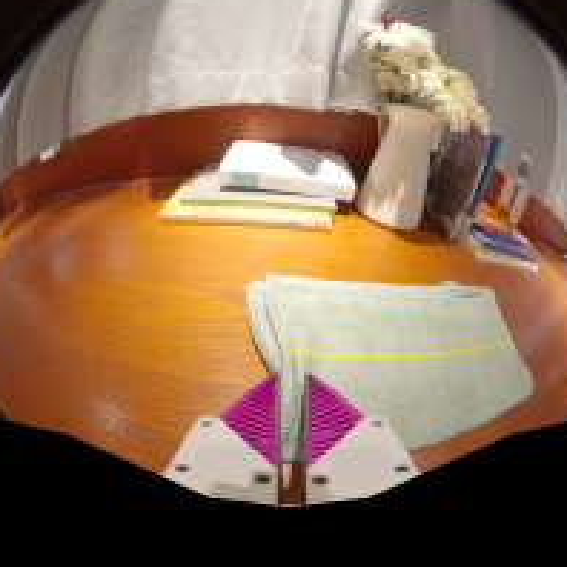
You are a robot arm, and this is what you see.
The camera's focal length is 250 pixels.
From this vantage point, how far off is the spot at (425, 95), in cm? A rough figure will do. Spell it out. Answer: twenty-one centimetres
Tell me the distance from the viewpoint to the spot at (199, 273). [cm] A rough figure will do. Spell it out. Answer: twenty-nine centimetres
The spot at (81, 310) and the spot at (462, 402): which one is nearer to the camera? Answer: the spot at (462, 402)
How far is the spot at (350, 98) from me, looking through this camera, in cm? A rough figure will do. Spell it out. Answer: thirty centimetres
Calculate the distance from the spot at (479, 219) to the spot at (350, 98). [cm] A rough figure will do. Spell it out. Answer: thirty-six centimetres
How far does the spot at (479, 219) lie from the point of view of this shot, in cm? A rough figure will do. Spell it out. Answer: forty centimetres
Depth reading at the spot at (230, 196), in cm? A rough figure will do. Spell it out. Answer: thirty-eight centimetres
